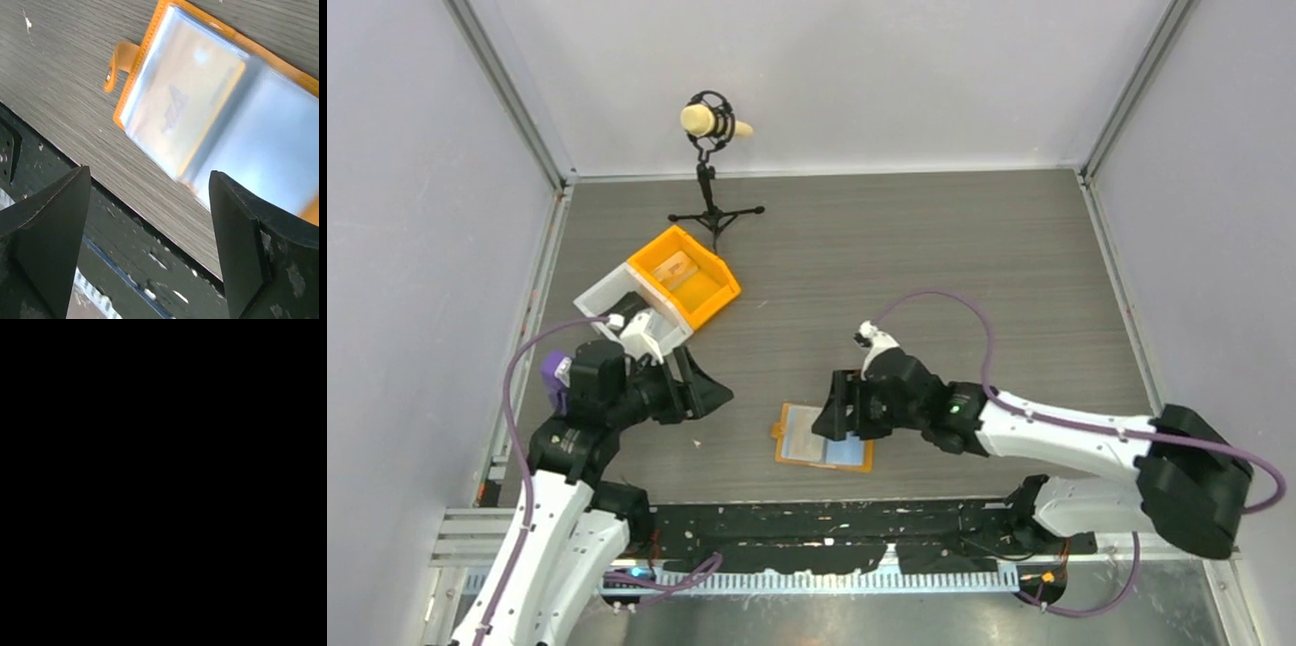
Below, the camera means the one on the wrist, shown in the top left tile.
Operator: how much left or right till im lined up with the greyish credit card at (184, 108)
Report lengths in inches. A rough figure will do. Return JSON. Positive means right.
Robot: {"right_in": 1}
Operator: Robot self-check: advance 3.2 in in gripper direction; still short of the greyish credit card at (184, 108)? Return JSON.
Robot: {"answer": false}
